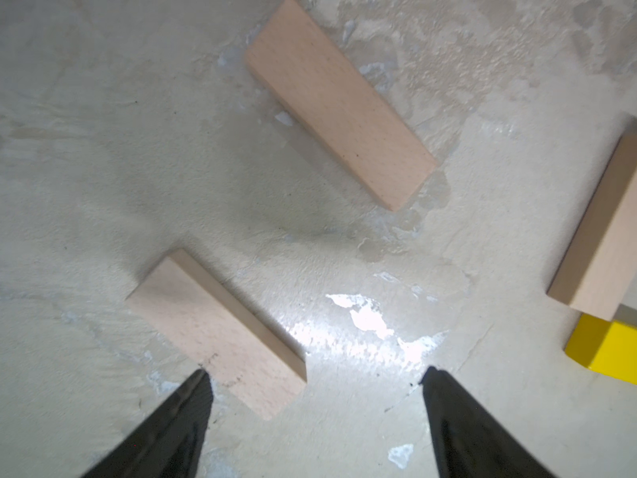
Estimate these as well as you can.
The distance between the camera and the spot at (564,325) comes out to 0.158 m.
In camera coordinates, the spot at (491,161) has a depth of 0.134 m.
Looking through the camera, the spot at (539,328) is about 0.157 m away.
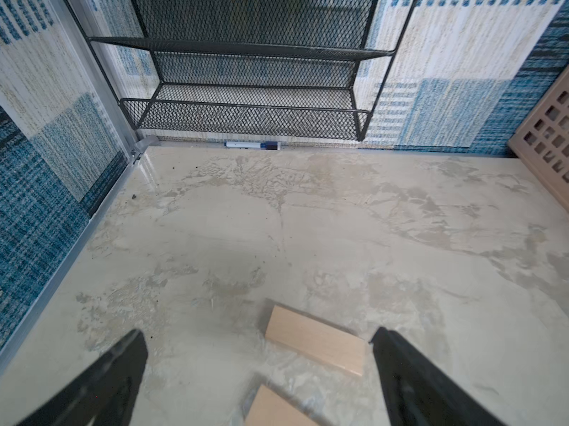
The distance between the camera and the spot at (448,287) comes out to 0.278 m.
In camera coordinates, the spot at (329,210) has a depth of 0.342 m.
Looking through the camera, the spot at (67,306) is about 0.252 m away.
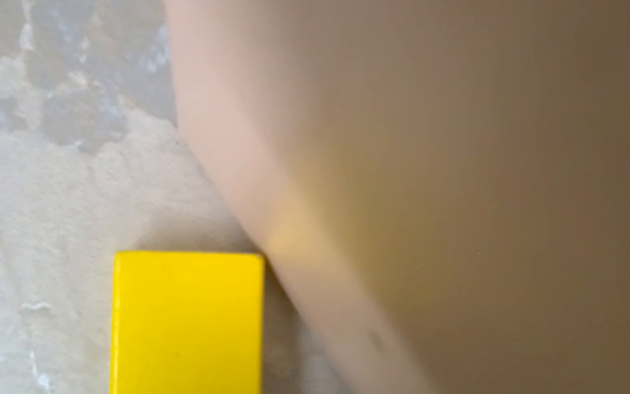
The distance between the camera and the spot at (236,370) comes out to 0.080 m.
In camera coordinates, the spot at (21,213) has a depth of 0.088 m.
Looking through the camera, the spot at (233,389) is about 0.079 m away.
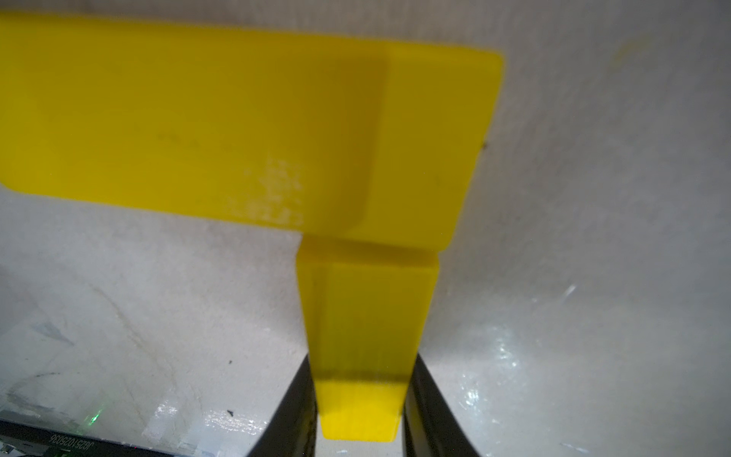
The distance between the camera and the spot at (323,366) comes out to 0.074 m.
In camera coordinates, the spot at (561,267) has a depth of 0.065 m.
Looking through the camera, the spot at (357,395) is about 0.082 m away.
